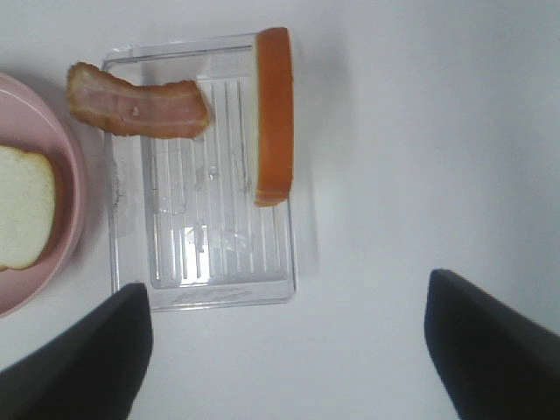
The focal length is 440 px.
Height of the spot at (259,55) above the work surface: 13.3 cm
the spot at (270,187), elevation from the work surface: 11.3 cm
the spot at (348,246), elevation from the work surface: 0.0 cm
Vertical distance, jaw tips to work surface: 23.7 cm
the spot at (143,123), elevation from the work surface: 1.6 cm
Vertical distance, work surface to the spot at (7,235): 2.6 cm
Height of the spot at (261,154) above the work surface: 13.2 cm
